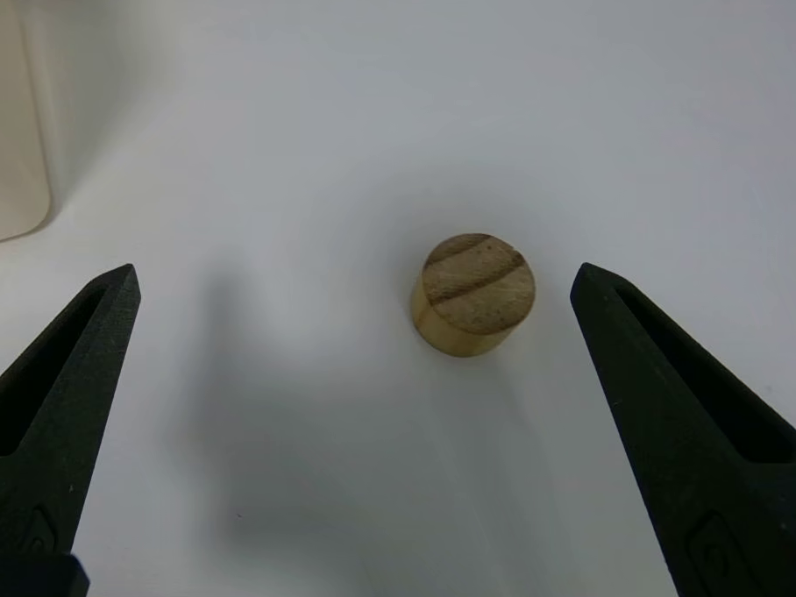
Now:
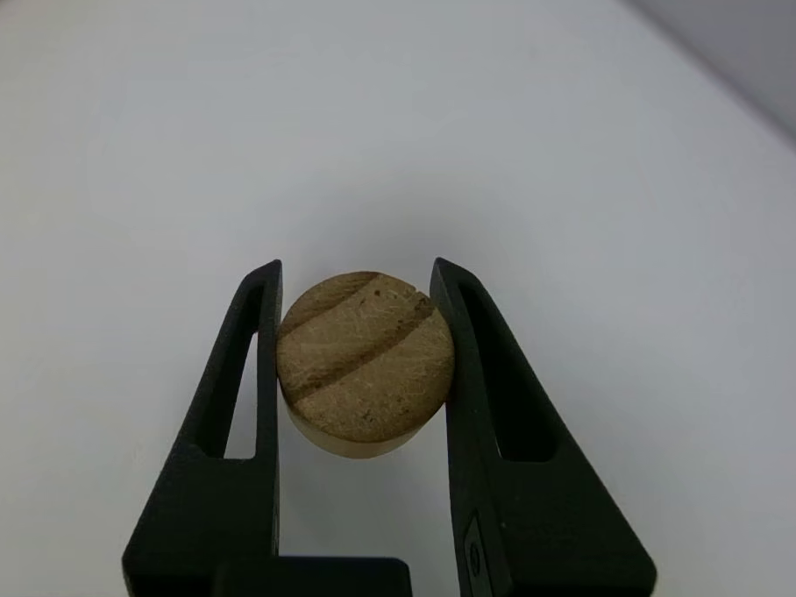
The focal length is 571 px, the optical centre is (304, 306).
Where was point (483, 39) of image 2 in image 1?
out of view
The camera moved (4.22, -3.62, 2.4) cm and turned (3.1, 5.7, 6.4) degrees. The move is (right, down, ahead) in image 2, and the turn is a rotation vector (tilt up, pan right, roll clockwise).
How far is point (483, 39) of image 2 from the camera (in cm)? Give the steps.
In image 1: out of view, so can't triangulate
Estimated depth: about 23.8 cm
